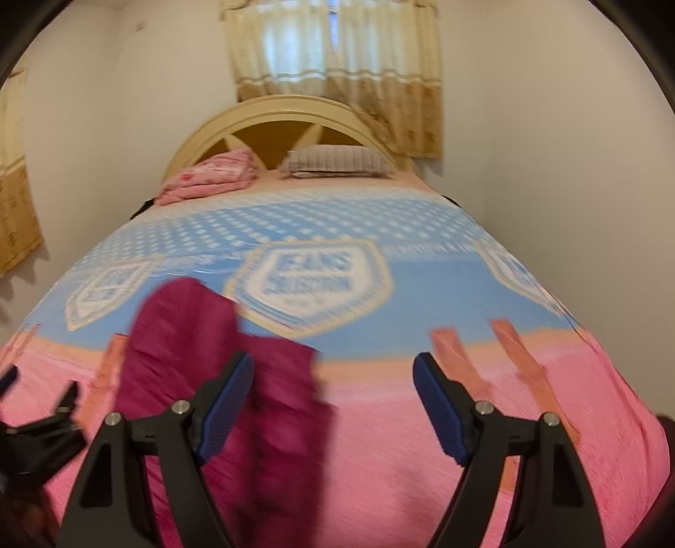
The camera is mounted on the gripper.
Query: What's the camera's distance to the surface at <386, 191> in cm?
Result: Approximately 107 centimetres.
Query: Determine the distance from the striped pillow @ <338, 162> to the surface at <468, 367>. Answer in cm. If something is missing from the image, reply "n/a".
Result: About 126 centimetres apart.
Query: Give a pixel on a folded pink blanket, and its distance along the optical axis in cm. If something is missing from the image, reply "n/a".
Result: <211, 175>, 119 centimetres
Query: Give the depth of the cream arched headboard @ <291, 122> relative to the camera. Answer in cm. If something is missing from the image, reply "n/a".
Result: Estimated at 140 centimetres.
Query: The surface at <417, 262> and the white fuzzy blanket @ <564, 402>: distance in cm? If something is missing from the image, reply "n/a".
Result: n/a
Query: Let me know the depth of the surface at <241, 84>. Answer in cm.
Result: Depth: 124 centimetres.
